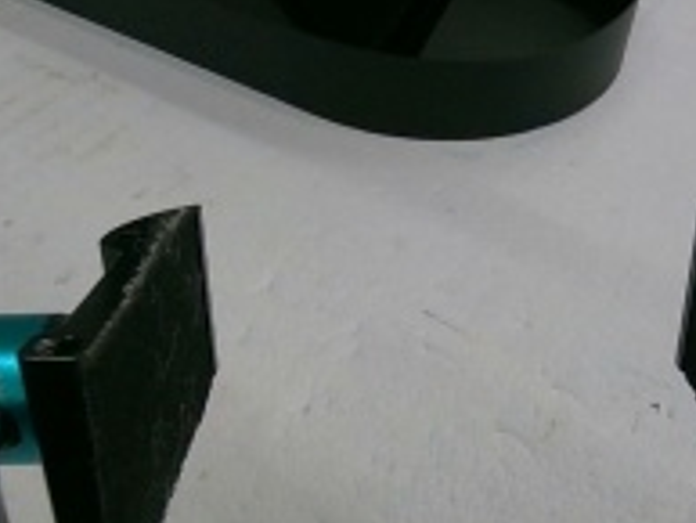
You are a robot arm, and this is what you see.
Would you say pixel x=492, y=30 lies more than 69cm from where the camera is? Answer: no
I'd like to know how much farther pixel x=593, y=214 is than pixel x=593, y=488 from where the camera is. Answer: about 6.7cm
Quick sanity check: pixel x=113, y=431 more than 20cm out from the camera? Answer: no
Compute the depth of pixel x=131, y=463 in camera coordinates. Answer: about 8.5cm
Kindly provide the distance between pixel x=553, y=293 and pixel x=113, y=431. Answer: about 15.3cm
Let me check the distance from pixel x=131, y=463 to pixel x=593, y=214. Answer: about 18.3cm
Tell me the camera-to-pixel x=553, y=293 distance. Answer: about 21.1cm
